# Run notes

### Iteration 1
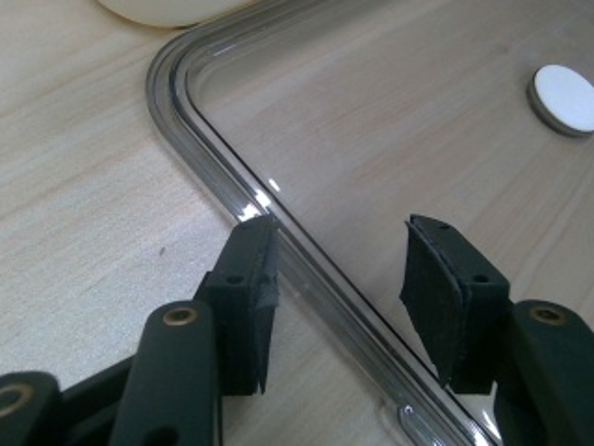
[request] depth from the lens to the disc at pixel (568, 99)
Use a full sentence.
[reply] From the lens, the disc at pixel (568, 99) is about 17.2 centimeters away.
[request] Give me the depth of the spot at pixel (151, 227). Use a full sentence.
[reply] Along the camera's viewing axis, the spot at pixel (151, 227) is 11.1 centimeters out.
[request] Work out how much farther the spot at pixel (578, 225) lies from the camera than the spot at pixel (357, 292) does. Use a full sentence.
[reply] Taking the spot at pixel (357, 292) as the reference, the spot at pixel (578, 225) is farther away by 3.5 centimeters.
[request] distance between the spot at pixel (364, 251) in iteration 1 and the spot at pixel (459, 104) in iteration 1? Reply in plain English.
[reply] Straight-line distance, the spot at pixel (364, 251) in iteration 1 to the spot at pixel (459, 104) in iteration 1: 8.2 centimeters.

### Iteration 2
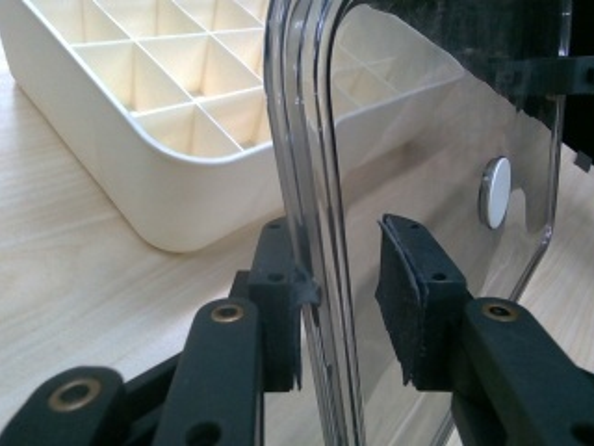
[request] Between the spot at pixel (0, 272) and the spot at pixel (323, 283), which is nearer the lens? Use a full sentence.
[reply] Between the spot at pixel (323, 283) and the spot at pixel (0, 272), the one that comes first in depth is the spot at pixel (323, 283).
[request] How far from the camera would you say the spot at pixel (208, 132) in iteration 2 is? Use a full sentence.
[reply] The spot at pixel (208, 132) in iteration 2 appears at a camera distance of 23.1 centimeters.
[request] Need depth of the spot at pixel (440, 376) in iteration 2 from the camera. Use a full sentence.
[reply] The spot at pixel (440, 376) in iteration 2 lies at roughly 7.9 centimeters from the camera.

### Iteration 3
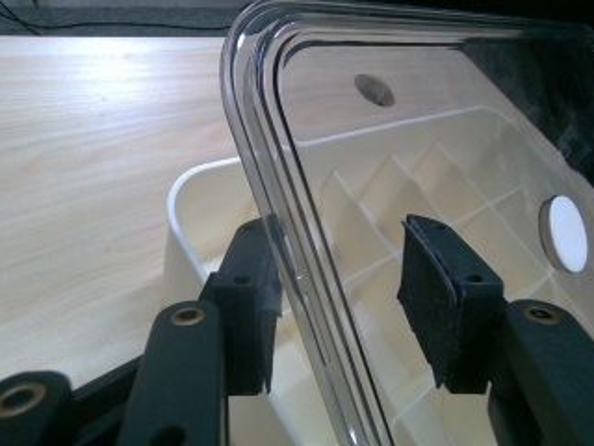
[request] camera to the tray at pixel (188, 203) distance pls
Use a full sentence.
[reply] The distance from the camera to the tray at pixel (188, 203) is 18.2 centimeters.
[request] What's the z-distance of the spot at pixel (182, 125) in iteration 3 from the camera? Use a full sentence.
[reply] The range from the camera to the spot at pixel (182, 125) in iteration 3 is 28.9 centimeters.
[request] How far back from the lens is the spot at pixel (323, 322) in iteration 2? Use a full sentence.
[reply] From where the picture was taken, the spot at pixel (323, 322) in iteration 2 is about 8.8 centimeters away.
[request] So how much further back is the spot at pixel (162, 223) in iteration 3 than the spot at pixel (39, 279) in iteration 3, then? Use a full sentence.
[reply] Along the optical axis, the spot at pixel (162, 223) in iteration 3 is offset behind the spot at pixel (39, 279) in iteration 3 by 4.2 centimeters.
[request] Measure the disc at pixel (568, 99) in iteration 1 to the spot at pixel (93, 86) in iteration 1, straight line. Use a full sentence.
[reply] The estimated distance from the spot at pixel (93, 86) in iteration 1 to the disc at pixel (568, 99) in iteration 1 is 18.7 centimeters.
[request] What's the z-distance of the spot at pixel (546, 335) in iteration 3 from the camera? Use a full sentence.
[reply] The camera sees the spot at pixel (546, 335) in iteration 3 at a depth of 6.2 centimeters.
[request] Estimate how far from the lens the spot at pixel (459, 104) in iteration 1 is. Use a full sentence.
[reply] The scene depth at the spot at pixel (459, 104) in iteration 1 is 16.3 centimeters.
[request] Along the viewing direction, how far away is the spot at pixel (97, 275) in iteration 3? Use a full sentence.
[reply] Along the camera's viewing axis, the spot at pixel (97, 275) in iteration 3 is 20.8 centimeters out.
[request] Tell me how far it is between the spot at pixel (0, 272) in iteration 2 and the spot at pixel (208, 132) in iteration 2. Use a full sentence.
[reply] The segment joining the spot at pixel (0, 272) in iteration 2 and the spot at pixel (208, 132) in iteration 2 has a length of 12.2 centimeters.
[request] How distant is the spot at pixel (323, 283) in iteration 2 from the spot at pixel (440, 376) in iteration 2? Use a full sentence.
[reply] The actual distance between the spot at pixel (440, 376) in iteration 2 and the spot at pixel (323, 283) in iteration 2 is close to 2.9 centimeters.
